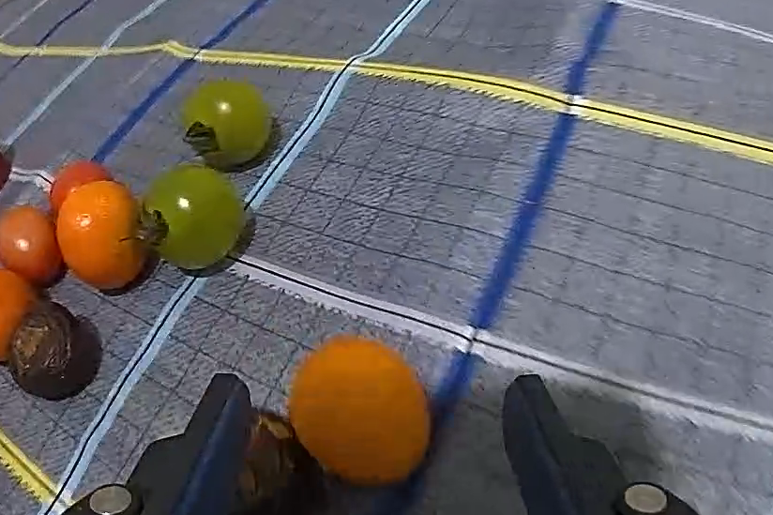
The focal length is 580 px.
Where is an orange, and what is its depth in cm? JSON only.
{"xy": [360, 416], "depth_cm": 13.1}
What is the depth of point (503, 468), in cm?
14.2
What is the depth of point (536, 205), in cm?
19.3
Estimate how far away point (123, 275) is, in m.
0.19
